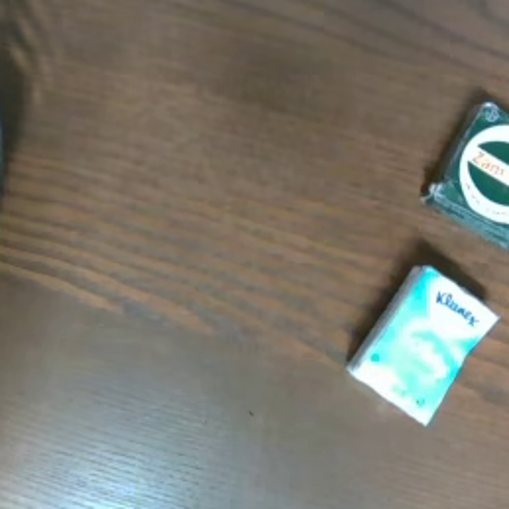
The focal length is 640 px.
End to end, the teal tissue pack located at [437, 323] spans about 3in.
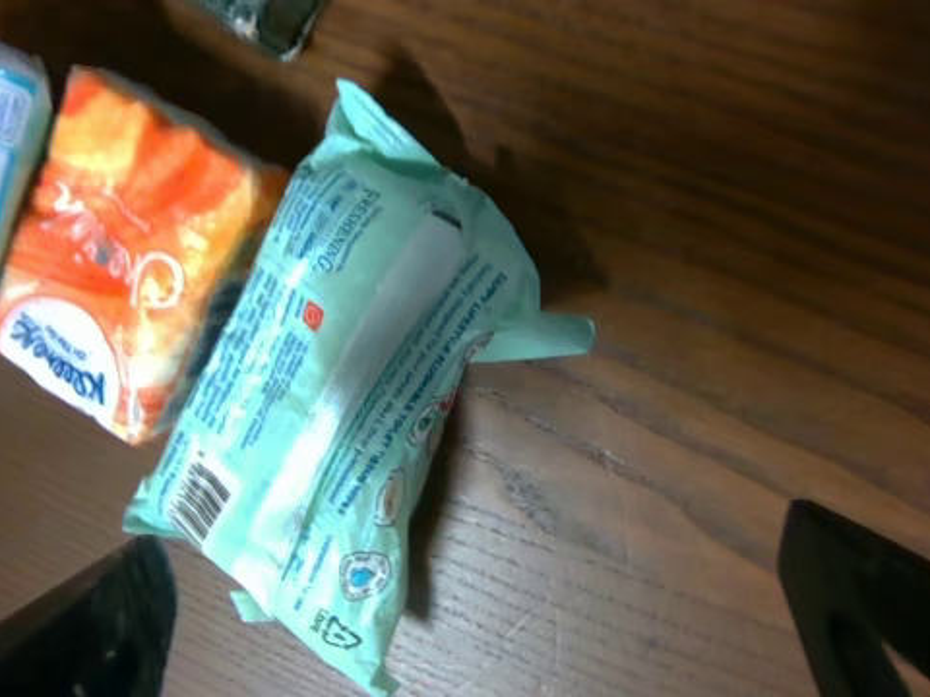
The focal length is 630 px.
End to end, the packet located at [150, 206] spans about 3in.
